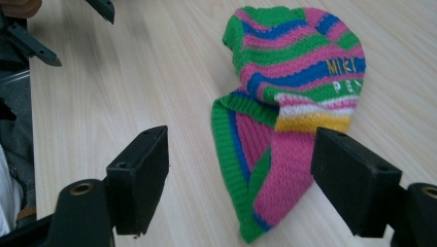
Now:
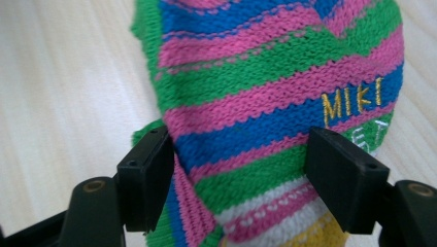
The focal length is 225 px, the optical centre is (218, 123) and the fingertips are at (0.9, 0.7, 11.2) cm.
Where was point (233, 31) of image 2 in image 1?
[274, 38]
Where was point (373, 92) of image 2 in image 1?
[351, 64]
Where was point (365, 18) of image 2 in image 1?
[343, 37]
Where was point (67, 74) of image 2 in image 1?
[168, 77]
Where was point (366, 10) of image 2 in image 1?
[343, 33]
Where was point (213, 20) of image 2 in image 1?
[264, 34]
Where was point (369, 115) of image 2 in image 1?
[351, 75]
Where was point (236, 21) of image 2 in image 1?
[276, 34]
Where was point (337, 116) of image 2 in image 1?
[335, 72]
